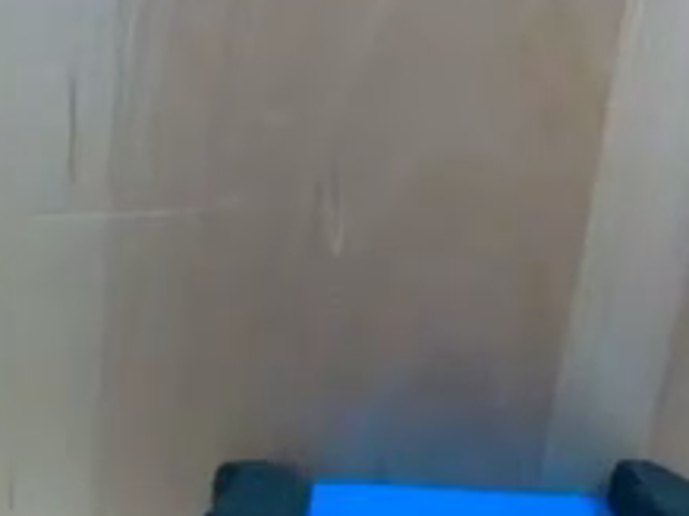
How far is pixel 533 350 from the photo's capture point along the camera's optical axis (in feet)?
0.32

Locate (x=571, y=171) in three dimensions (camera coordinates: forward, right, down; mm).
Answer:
(92, 21, -8)

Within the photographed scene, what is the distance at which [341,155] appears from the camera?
3.62 inches

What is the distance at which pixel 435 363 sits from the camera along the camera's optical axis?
0.10 metres

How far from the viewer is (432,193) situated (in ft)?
0.30

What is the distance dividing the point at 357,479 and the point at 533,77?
0.04m

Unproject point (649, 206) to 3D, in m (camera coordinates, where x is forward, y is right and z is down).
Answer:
(0.093, 0.028, -0.005)

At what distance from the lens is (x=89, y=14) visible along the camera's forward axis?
0.09 meters

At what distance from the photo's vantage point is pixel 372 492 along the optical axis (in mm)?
98

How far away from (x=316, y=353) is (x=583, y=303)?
0.084ft

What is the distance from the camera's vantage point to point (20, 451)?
9.8 cm

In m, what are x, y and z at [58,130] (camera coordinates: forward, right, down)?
(0.092, -0.025, -0.011)

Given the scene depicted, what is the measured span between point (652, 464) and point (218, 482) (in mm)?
43

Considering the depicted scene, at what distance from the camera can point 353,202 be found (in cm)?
9.3

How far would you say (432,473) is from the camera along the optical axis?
0.10 m
